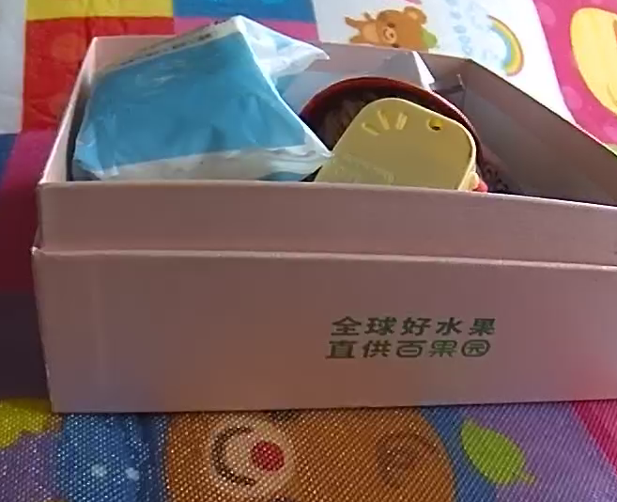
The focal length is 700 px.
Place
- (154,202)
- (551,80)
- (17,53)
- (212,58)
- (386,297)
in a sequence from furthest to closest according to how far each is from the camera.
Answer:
1. (551,80)
2. (17,53)
3. (212,58)
4. (386,297)
5. (154,202)

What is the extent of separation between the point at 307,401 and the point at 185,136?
8.2cm

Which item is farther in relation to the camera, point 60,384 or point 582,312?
point 582,312

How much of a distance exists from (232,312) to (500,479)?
0.086 m

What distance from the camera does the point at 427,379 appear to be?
19.6 cm

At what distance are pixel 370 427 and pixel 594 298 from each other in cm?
7.7

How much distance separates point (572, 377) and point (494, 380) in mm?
29

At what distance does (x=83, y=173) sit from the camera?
0.194m

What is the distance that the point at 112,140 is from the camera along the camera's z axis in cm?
19.9

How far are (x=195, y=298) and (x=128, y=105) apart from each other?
0.242ft

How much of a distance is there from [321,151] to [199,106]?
38mm

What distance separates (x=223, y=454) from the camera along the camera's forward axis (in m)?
0.176

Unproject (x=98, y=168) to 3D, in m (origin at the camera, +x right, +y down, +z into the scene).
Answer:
(-0.059, -0.024, 0.193)

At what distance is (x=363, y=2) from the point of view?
49.6 centimetres

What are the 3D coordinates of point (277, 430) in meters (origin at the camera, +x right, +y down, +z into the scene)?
(-0.008, 0.049, 0.187)

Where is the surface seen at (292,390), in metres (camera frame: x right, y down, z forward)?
(-0.004, 0.038, 0.188)

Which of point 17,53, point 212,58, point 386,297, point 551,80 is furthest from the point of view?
point 551,80

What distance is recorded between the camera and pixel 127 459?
169 mm

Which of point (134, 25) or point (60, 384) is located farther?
point (134, 25)

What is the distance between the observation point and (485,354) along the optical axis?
7.73 inches

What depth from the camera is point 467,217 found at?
6.92 inches

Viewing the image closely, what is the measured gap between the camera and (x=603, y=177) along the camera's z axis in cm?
23.5

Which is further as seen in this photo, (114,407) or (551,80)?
(551,80)
